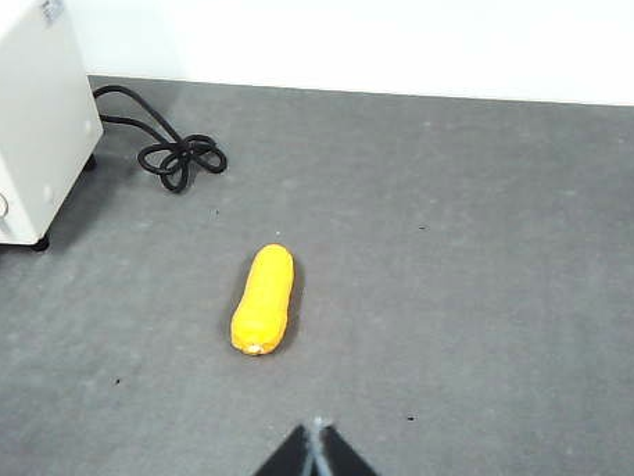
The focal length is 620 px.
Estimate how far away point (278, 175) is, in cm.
72.4
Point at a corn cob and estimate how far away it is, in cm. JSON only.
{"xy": [262, 300], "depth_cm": 53.9}
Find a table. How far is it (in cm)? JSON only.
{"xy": [530, 265], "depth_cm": 62.2}
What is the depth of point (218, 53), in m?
0.84
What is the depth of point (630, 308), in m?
0.58
